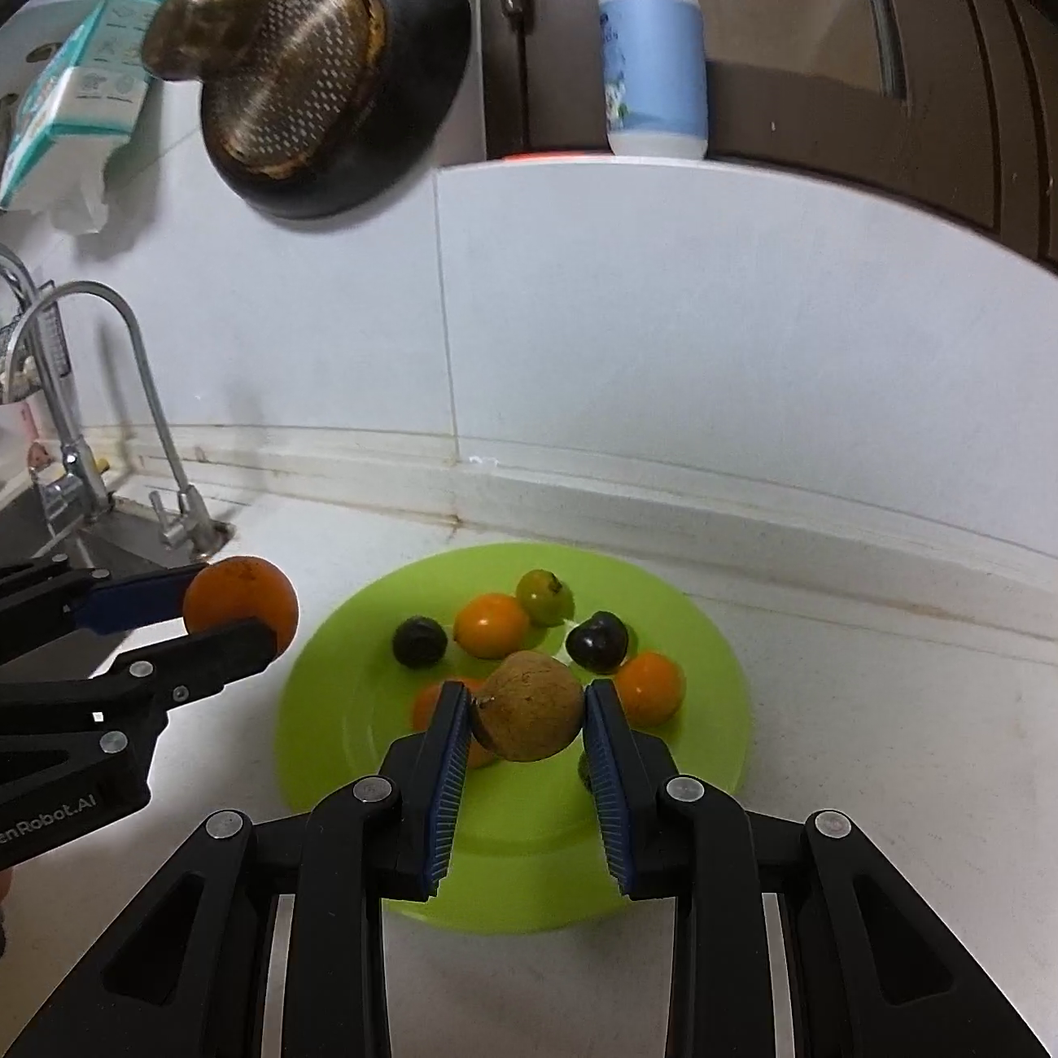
**Does the brown fruit at (x=526, y=714) measure over 4 cm across? (yes/no)**
No

**To be at the brown fruit at (x=526, y=714), must the green plate at (x=526, y=854) go farther from the camera or closer to it?**
closer

**So to get the green fruit at (x=544, y=596) to the brown fruit at (x=526, y=714), are we moving it closer to the camera or farther from the camera?**
closer

**When the green plate at (x=526, y=854) is moved to the green fruit at (x=544, y=596), is the motion up or down in the image?**
up

